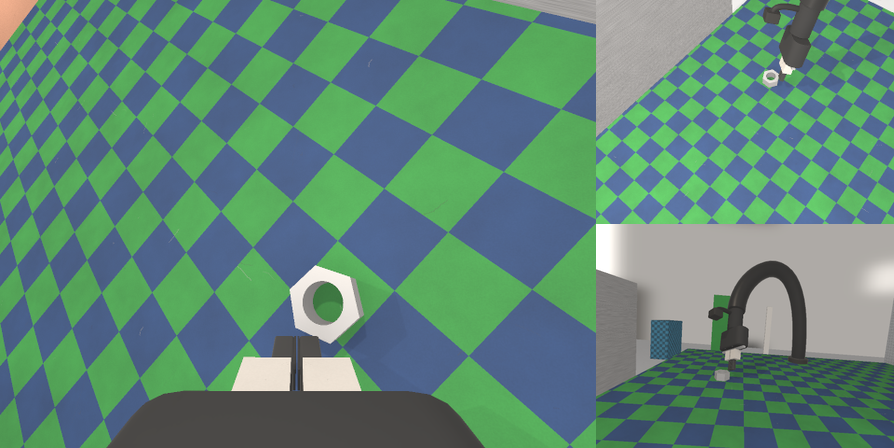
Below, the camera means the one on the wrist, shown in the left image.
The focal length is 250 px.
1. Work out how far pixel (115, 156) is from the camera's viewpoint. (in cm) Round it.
30 centimetres from the camera.
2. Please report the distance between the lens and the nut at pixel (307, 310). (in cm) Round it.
Depth: 16 centimetres.
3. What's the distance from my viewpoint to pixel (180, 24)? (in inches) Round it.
13 inches, roughly.
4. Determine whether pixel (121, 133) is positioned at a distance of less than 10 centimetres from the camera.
no
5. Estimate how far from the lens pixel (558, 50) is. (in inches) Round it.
About 6 inches from the camera.
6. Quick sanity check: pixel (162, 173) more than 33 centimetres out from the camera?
no
